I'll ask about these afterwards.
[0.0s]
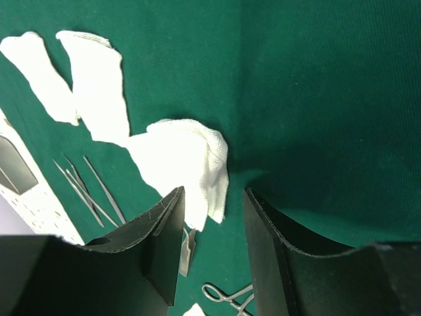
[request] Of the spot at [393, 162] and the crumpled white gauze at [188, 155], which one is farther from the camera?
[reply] Farther: the crumpled white gauze at [188, 155]
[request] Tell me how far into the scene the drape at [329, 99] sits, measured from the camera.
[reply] Around 105 mm.
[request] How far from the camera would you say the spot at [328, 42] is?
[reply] The depth is 94 mm.
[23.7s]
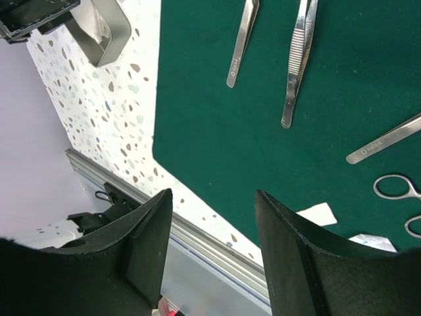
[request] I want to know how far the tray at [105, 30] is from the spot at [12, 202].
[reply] Around 624 mm.
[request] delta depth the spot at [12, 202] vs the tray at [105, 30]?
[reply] About 379 mm further away.
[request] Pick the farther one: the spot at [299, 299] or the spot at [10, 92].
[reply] My answer is the spot at [10, 92].
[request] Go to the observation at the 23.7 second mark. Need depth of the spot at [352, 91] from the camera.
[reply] It's roughly 197 mm from the lens.
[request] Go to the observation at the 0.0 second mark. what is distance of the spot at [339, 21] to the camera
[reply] It's roughly 89 mm from the lens.
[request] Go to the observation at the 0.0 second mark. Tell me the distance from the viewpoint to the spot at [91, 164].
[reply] Looks like 265 mm.
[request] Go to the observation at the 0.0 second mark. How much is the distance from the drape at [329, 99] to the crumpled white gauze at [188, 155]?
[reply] 76 mm
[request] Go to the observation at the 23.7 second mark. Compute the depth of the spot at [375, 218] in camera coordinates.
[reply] 240 mm.
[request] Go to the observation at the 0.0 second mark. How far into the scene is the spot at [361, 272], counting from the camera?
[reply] Approximately 35 mm.
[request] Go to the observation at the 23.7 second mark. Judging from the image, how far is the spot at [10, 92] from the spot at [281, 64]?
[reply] Approximately 651 mm.
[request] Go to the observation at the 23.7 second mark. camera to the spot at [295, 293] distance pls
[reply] I'd estimate 74 mm.
